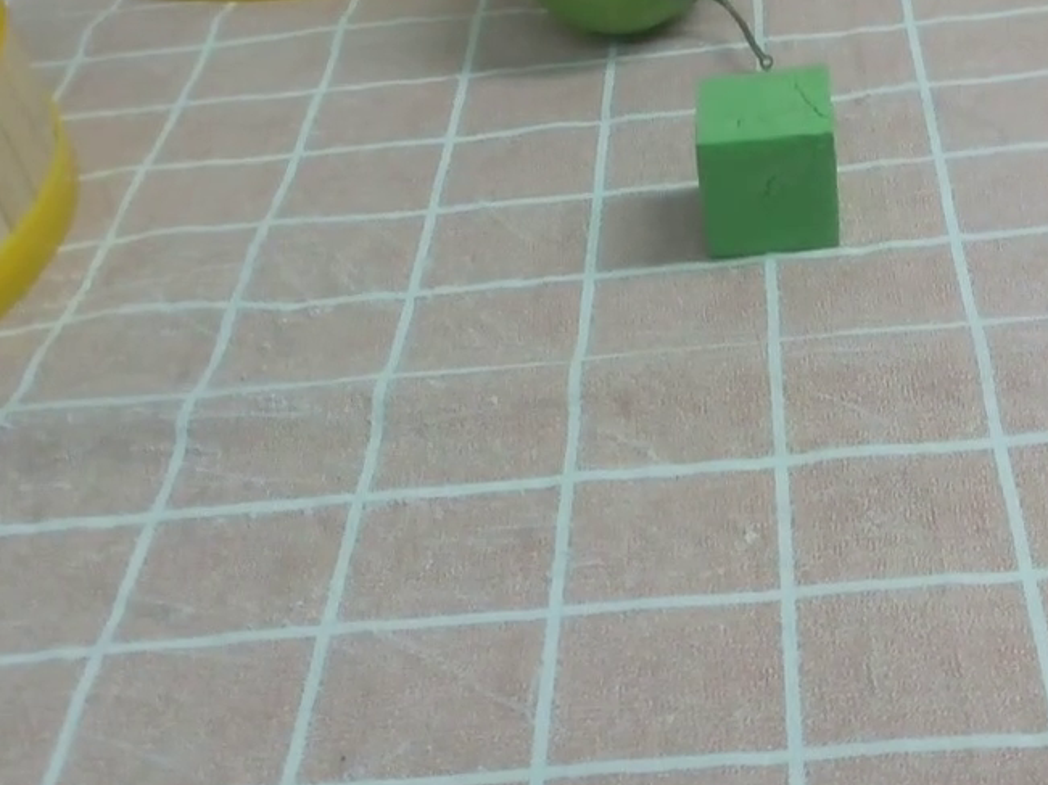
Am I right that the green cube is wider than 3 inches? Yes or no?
no
